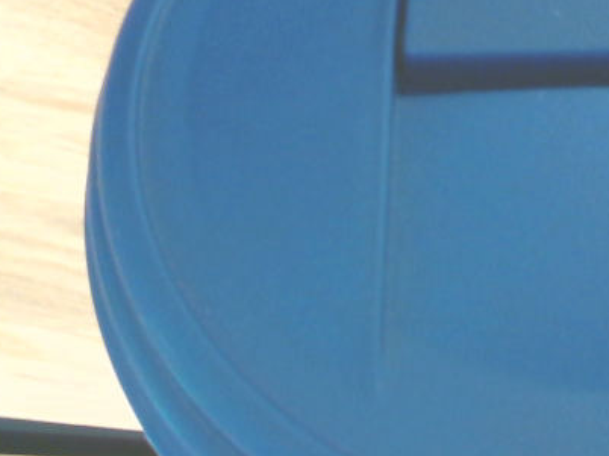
Query: So how far is the surface at (28, 412) from the surface at (74, 371)? Answer in a sentence.
Result: The 3D distance between the surface at (28, 412) and the surface at (74, 371) comes to 2.9 cm.
Query: Does the surface at (32, 47) lie farther from the camera than the surface at (81, 394)? Write 1 for yes and 0 for no.
Result: 0
Query: From this vantage point, how far off is the surface at (74, 371)? Answer in a sentence.
Result: The distance from the camera to the surface at (74, 371) comes out to 40.1 cm.
Query: Tell me how far into the scene the surface at (55, 199) sits, measured from the camera. Answer in a sentence.
Result: The surface at (55, 199) has a depth from the camera of 37.2 cm.
